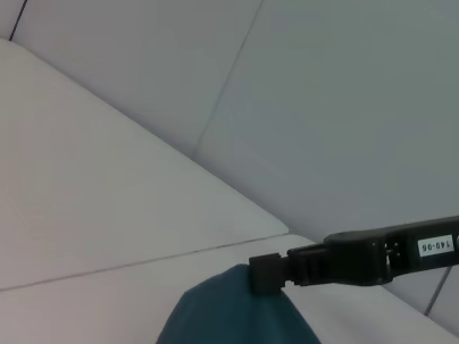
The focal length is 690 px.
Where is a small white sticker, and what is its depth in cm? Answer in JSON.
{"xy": [432, 245], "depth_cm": 46.0}
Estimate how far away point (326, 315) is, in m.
0.681
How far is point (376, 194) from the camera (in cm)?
85.1
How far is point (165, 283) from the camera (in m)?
0.596
